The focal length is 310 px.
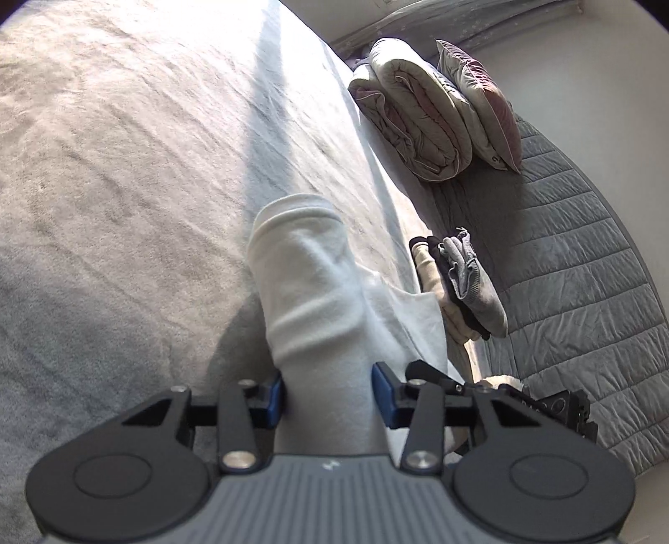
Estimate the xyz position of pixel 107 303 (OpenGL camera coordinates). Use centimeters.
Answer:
(-10.5, -0.4, -12.1)

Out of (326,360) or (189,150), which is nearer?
(326,360)

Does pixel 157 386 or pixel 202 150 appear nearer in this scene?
pixel 157 386

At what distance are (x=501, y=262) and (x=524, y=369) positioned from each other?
357 mm

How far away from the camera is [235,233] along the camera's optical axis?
8.60 inches

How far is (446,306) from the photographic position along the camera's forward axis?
50.2 cm

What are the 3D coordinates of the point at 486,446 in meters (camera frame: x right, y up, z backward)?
(0.037, -0.036, -0.060)

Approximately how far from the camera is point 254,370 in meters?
0.18

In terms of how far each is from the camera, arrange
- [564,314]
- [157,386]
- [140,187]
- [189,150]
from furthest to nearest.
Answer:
[564,314] → [189,150] → [140,187] → [157,386]

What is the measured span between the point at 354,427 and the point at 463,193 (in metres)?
1.18

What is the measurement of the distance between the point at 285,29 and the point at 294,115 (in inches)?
22.31

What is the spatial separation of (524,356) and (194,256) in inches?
33.12

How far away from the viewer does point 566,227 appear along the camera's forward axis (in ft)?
2.71

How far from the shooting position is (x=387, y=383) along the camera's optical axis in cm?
11.7

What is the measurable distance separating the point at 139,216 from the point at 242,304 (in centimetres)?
8.6

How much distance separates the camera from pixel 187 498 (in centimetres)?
4.5

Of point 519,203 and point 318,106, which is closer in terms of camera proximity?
point 318,106

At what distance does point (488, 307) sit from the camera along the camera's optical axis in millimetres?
490

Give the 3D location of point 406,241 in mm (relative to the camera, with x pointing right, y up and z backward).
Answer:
(148, 102, -589)

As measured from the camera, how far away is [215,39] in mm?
310

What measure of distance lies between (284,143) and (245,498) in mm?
371

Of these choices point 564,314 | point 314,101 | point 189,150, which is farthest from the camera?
point 564,314

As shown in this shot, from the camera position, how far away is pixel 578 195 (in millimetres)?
847
